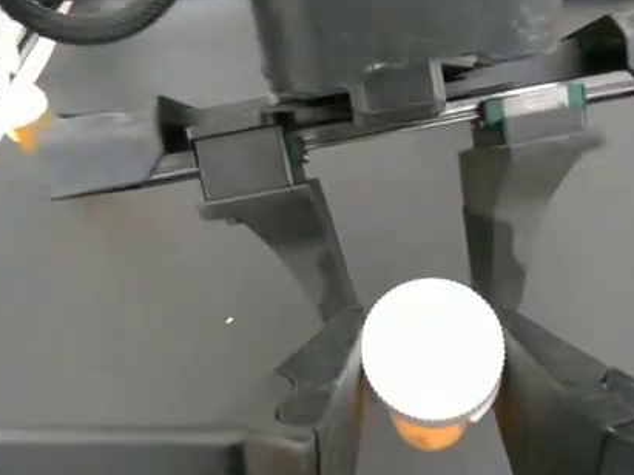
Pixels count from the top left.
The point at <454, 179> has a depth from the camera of 27.8 cm.
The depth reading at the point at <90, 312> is 26.5 cm.
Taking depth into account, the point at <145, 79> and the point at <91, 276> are 15.2 cm apart.
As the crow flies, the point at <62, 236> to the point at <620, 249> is 30.2 cm.
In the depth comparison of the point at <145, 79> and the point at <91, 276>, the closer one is the point at <91, 276>.
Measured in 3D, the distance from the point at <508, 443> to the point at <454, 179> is 20.9 cm.
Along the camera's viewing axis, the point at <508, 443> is 8.6 cm out.
